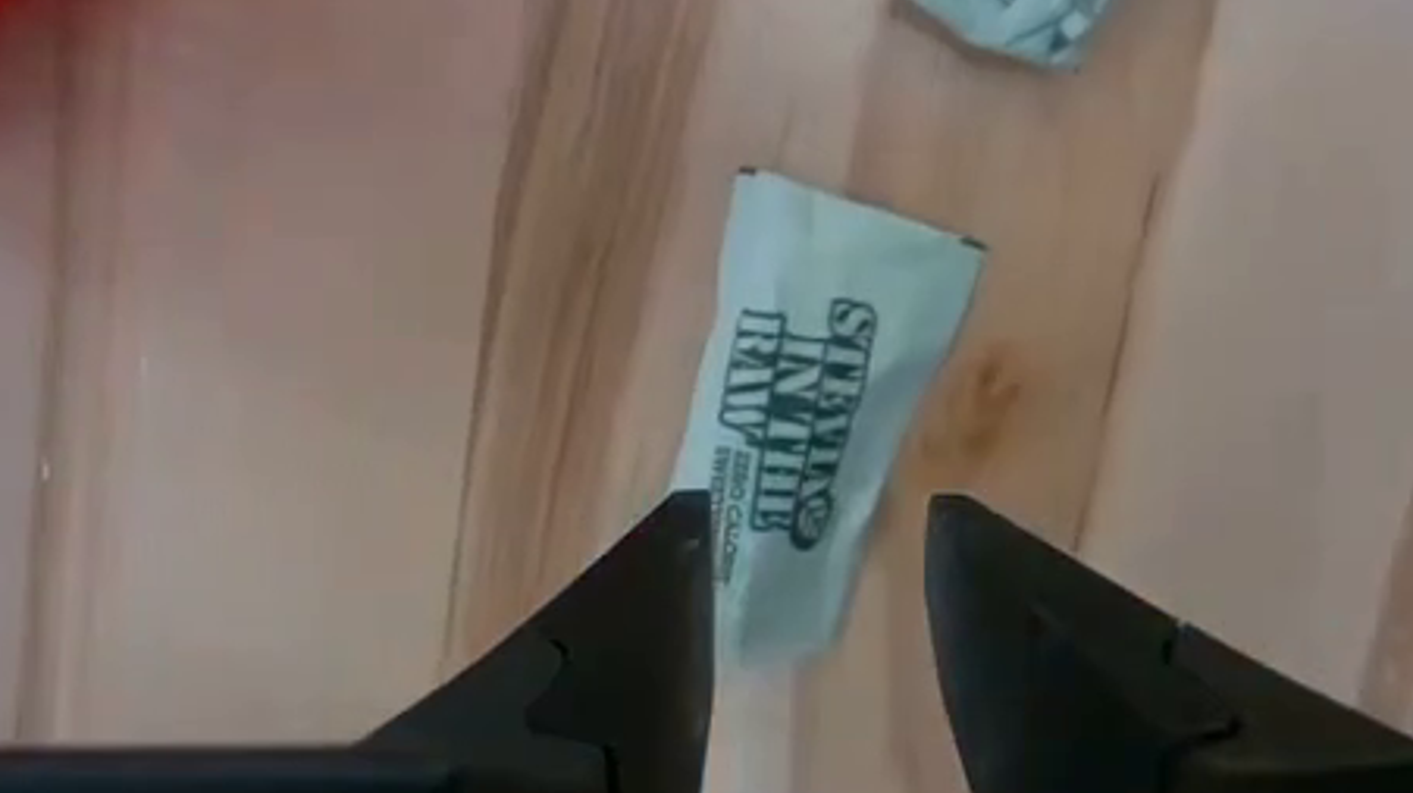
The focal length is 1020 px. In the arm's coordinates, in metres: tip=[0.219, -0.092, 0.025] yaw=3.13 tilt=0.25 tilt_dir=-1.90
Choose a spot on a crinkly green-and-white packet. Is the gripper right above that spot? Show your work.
Crinkly green-and-white packet: at (844, 283)
Where the gripper would land: (793, 483)
Gap right in the image ≈ 0.007 m
Gap up in the image ≈ 0.027 m
Image right, in the arm's axes = (cos(yaw), sin(yaw)) = (cos(3.13), sin(3.13)) = (-1.000, 0.012)
Image up, in the arm's axes = (-sin(yaw), cos(yaw)) = (-0.012, -1.000)
Move = gap right · image right + gap up · image up = 0.007 · (-1.000, 0.012) + 0.027 · (-0.012, -1.000) = (-0.007, -0.027) m
Target = tip + move = (0.219, -0.092) + (-0.007, -0.027) = (0.212, -0.119) m
Distance to move = √((-0.007)² + (-0.027)²) = 0.028 m
Lined up (within 0.02 m)? 0.028 ≥ 0.02, so no
